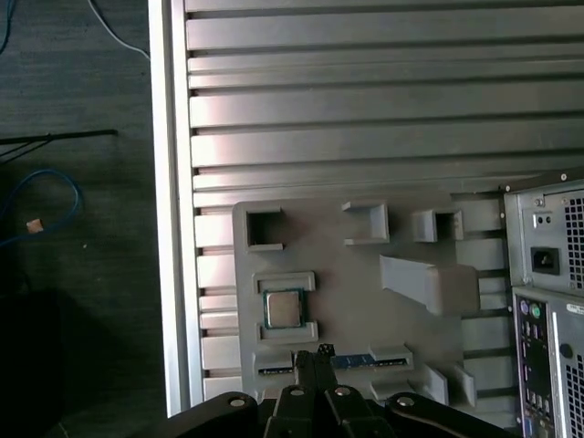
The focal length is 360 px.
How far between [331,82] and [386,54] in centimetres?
6.4

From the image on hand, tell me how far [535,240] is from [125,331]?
1208 mm

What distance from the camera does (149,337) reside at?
1195 mm

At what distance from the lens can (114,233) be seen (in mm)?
1209

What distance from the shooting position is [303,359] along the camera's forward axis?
15.5 cm

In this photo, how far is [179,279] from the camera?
0.359m

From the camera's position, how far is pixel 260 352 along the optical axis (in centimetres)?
34.8

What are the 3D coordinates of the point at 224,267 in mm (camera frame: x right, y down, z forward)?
(-66, 43, 358)

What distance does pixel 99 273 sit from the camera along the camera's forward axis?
3.945ft

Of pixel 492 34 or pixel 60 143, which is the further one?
pixel 60 143

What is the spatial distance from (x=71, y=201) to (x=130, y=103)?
1.268 feet

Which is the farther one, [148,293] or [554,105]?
[148,293]

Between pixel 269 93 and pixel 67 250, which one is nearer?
pixel 269 93

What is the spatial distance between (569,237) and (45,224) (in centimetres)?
140.1

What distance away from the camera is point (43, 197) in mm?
1215

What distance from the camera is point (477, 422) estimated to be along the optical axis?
3.70 inches

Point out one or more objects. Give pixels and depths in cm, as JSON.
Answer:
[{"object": "grey fixture plate", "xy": [347, 275], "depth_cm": 35.4}, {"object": "thin blue-green strip", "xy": [351, 362], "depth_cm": 33.5}]

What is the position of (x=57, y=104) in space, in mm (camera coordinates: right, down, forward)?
(-803, -411, 1229)
